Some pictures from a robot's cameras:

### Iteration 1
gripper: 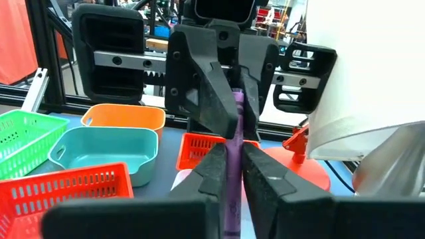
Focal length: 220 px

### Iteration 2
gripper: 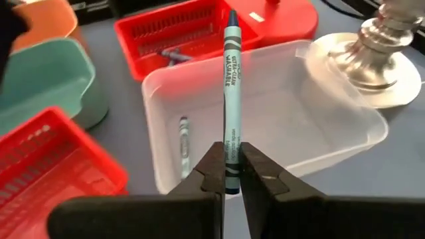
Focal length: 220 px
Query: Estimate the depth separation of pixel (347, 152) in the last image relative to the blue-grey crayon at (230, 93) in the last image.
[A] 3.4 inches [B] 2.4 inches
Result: B
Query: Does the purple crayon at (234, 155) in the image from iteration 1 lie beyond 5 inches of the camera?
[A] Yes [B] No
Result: B
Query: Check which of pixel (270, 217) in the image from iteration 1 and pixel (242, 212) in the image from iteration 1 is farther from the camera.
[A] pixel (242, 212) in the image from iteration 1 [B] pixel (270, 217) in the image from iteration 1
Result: A
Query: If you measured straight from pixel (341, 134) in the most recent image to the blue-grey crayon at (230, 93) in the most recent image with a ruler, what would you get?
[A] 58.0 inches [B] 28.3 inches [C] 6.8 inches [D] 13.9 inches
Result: C
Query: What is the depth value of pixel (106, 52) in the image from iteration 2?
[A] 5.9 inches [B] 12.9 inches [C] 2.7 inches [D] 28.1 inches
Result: B
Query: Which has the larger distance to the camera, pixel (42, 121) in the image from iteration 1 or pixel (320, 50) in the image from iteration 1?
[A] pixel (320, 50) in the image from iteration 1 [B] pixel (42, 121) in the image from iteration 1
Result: B
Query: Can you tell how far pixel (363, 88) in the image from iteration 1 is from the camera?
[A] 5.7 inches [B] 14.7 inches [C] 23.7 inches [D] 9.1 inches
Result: A
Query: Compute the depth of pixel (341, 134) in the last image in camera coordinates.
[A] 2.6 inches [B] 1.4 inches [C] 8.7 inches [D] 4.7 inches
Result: C
